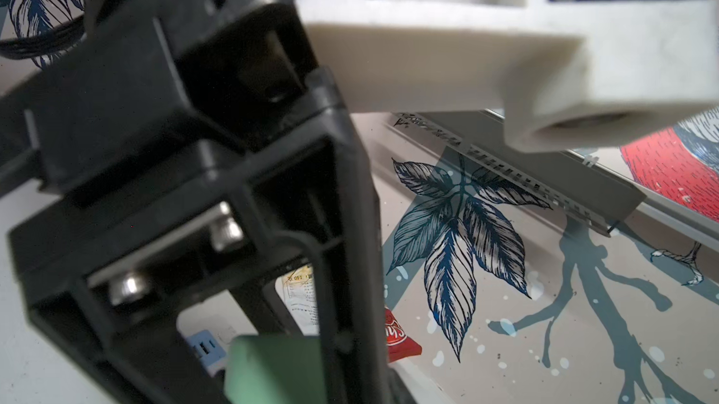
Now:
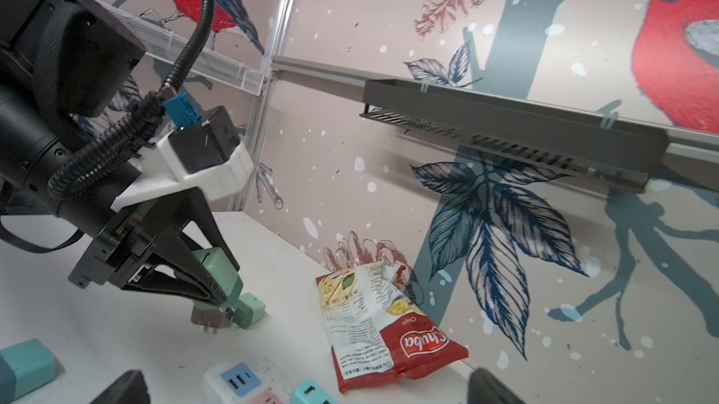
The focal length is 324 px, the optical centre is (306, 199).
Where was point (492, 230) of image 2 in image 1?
[456, 239]
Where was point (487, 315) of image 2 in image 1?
[433, 315]
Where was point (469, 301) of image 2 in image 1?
[420, 300]
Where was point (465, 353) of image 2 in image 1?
[418, 351]
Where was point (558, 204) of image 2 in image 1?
[520, 228]
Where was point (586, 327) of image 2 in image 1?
[518, 342]
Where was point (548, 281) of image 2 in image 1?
[494, 296]
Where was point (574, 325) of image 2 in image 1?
[508, 338]
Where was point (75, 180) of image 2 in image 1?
moved
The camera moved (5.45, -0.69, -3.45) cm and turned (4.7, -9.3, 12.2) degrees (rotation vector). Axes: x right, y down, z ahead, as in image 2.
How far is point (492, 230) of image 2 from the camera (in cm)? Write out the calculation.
Same point in image 1: (456, 239)
Lens distortion: small
Without the rotation = (456, 239) rotated by (-4.7, 9.3, -12.2) degrees = (536, 229)
Parallax in x = 536 - 492 = 44 px
Pixels from centre = 536 - 306 = 230 px
Depth = (focal length * move right - pixels from centre * move ahead) / parallax = (324 * 5.45 - 230 * (-3.45)) / 44 = (1765.8 - (-793.5)) / 44 = 2559.3 / 44 = 58.2 cm
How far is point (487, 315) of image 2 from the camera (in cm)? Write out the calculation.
Same point in image 1: (433, 315)
Lens distortion: small, but non-square pixels can throw off triangulation
Estimated depth ~ 59.1 cm
